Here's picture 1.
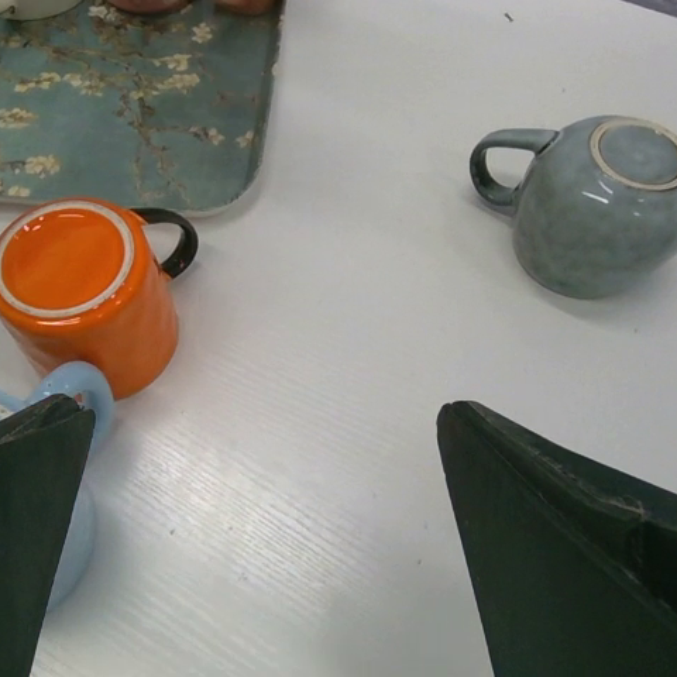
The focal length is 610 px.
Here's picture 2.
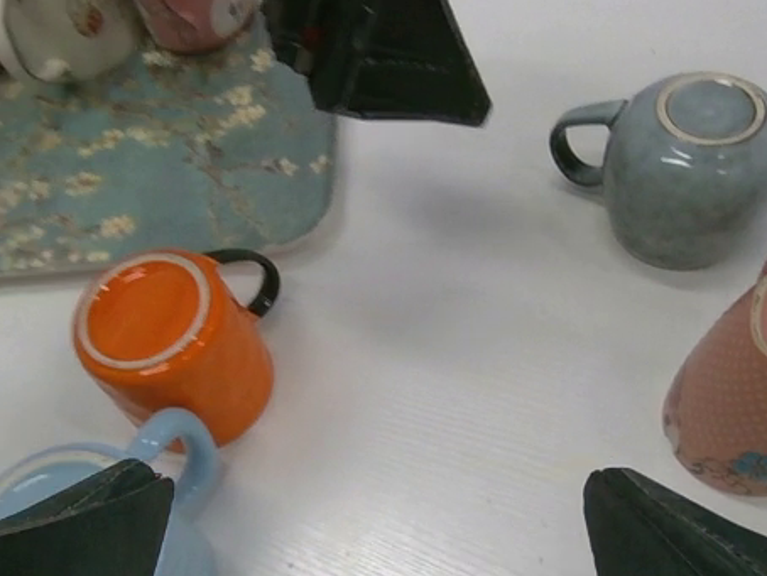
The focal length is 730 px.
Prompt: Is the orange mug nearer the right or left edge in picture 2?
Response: left

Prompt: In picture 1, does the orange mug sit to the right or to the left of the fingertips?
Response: left

